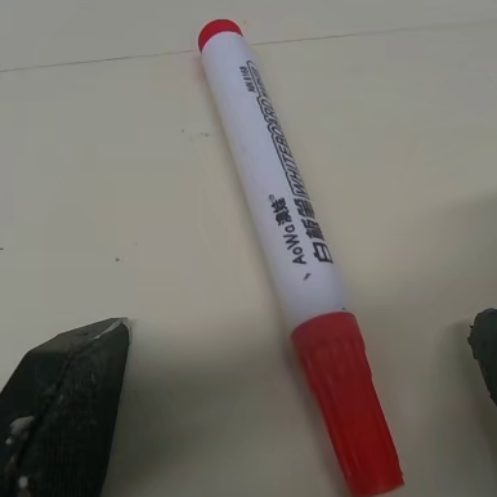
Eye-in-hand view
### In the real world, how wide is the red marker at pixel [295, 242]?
13 mm

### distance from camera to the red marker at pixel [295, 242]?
106 mm

